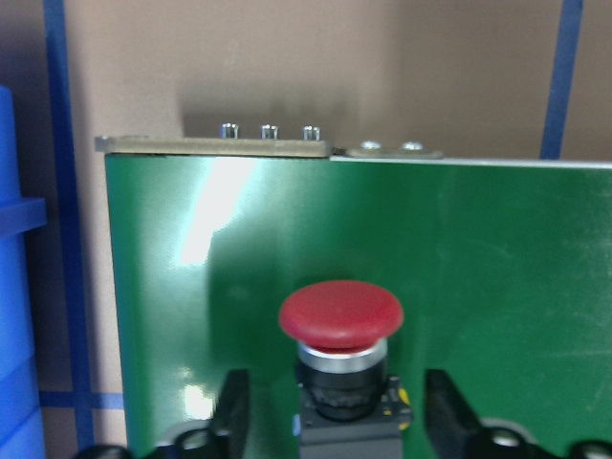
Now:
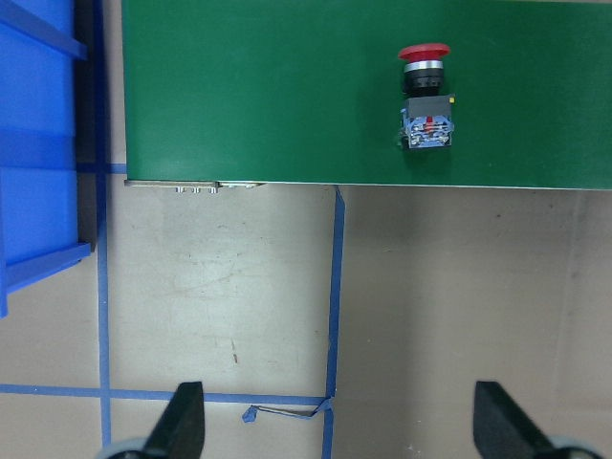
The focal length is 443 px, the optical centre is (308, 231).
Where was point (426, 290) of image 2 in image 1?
out of view
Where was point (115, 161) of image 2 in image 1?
[106, 389]
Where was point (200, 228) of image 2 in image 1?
out of view
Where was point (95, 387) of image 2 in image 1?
out of view
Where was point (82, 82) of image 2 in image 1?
[42, 259]
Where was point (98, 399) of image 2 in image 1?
out of view
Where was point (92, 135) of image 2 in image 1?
[64, 347]
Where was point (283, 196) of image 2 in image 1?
hidden
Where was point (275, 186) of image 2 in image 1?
hidden
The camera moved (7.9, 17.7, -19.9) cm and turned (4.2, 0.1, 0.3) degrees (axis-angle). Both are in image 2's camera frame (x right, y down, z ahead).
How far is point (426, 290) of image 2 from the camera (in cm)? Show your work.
Match in image 1: out of view, so can't triangulate
Depth by eye ≈ 45.8 cm
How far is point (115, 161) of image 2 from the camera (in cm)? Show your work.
Match in image 1: (106, 389)
Lens distortion: small
Without the rotation = (106, 389) rotated by (-4.2, -0.1, -0.3) degrees = (100, 428)
Disparity in y = 428 - 161 = 267 px
Pixels from centre = 428 - 231 = 197 px
Depth = (focal length · move down - pixels from centre · move ahead) / disparity = (443 · 17.7 - 197 · (-19.9)) / 267 = (7841.1 - (-3920.3)) / 267 = 11761.4 / 267 = 44.1 cm
